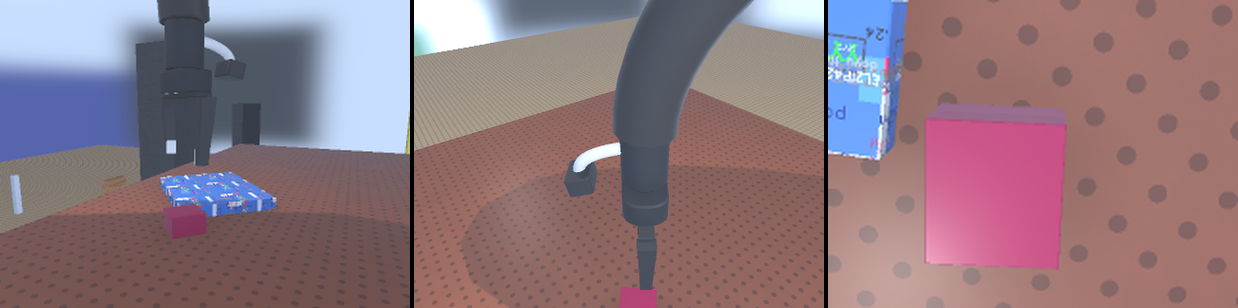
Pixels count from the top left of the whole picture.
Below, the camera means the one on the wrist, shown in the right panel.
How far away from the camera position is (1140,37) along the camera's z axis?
226 mm

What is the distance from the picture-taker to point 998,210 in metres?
0.210

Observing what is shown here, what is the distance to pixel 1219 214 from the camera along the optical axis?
24.3 cm

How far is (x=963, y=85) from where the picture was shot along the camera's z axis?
0.233 m

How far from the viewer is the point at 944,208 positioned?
8.26 inches

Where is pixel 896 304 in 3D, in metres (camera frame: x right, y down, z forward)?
(-0.058, 0.064, 0.256)

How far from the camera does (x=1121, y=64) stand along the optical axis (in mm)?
229

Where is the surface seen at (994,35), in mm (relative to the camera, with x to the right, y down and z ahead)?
(-15, -46, 228)

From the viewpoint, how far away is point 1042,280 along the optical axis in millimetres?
252

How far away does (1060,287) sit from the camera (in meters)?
0.253
